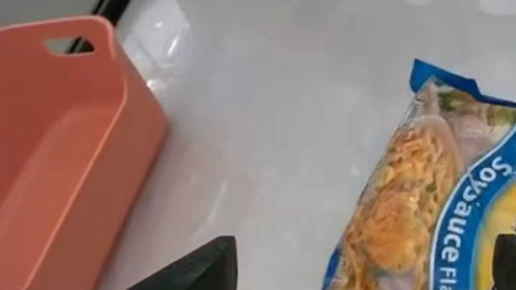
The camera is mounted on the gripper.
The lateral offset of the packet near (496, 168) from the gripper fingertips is six centimetres right.
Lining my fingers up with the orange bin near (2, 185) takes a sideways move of twenty-four centimetres left.
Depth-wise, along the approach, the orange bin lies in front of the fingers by twenty-one centimetres.
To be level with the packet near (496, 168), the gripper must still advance nine centimetres.
